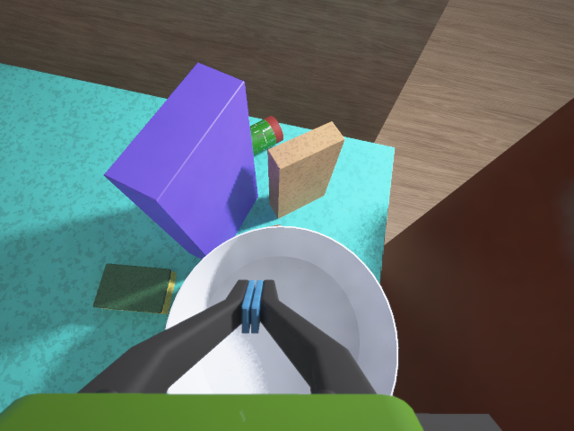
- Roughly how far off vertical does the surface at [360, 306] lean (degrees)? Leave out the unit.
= 5
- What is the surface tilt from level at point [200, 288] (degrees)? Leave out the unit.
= 87
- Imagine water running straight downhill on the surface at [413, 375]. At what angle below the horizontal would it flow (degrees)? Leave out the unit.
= 90
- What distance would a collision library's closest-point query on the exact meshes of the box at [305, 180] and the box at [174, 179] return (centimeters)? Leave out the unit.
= 2.3
